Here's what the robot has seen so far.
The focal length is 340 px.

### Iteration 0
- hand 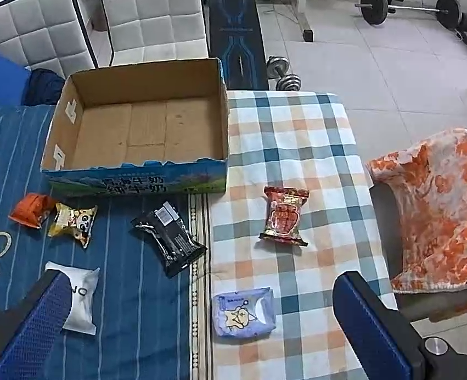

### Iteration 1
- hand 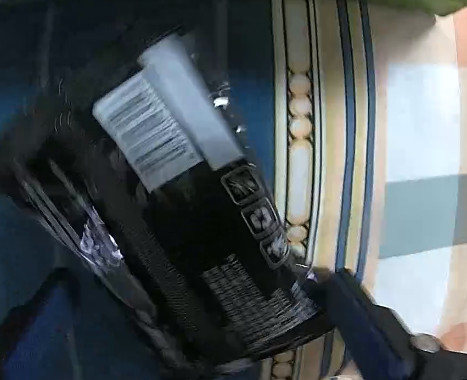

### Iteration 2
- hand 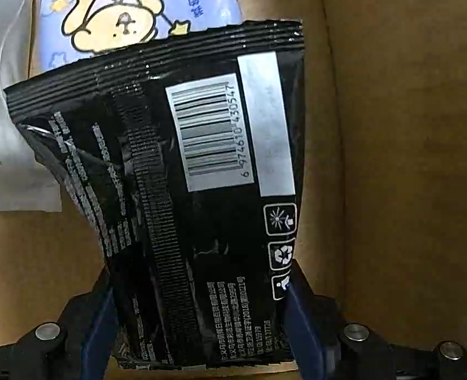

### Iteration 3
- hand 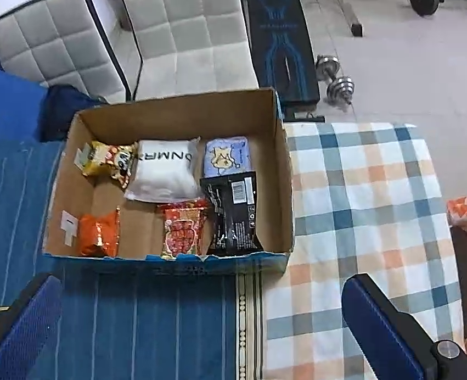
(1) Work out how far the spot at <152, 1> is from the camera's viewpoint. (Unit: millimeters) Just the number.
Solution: 1018
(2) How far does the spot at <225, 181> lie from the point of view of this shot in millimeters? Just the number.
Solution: 559
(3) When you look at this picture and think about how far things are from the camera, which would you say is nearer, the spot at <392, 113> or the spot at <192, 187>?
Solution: spot at <192, 187>
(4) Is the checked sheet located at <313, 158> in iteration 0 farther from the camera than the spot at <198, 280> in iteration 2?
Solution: Yes.
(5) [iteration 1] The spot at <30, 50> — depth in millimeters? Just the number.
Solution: 109
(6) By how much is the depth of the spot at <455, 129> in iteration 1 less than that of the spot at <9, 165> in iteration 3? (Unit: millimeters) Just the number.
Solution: 520
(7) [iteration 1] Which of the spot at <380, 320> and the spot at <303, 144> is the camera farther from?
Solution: spot at <303, 144>
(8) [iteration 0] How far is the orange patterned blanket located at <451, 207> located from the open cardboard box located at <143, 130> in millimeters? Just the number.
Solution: 772
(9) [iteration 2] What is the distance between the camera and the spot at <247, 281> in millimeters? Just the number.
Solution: 93
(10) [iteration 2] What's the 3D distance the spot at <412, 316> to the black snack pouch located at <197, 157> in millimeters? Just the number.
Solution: 99
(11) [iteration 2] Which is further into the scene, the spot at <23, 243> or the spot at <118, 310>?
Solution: spot at <23, 243>
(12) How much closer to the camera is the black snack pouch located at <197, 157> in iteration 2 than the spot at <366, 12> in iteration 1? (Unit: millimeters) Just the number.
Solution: 41
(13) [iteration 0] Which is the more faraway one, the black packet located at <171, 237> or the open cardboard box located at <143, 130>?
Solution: open cardboard box
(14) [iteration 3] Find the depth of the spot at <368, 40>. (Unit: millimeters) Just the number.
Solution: 1836
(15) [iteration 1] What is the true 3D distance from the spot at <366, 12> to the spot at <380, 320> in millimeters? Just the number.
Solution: 114
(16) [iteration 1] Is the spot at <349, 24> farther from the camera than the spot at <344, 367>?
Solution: No.
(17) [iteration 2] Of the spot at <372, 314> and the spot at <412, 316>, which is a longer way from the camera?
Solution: spot at <372, 314>
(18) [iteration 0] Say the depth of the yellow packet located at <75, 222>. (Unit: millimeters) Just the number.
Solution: 658
